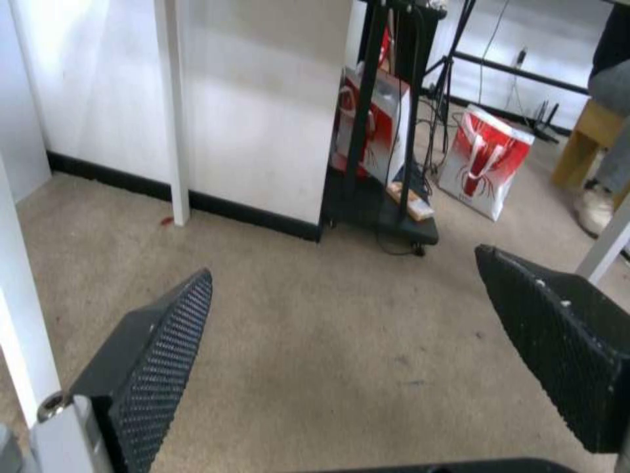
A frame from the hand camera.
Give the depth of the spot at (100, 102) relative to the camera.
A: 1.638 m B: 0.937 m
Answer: B
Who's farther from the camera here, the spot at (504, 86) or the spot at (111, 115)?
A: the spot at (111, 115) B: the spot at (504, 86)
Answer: B
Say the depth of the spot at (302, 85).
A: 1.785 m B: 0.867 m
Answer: B
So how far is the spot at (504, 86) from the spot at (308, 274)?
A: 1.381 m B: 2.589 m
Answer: B
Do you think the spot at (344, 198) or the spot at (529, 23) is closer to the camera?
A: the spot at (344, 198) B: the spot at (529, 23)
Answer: A
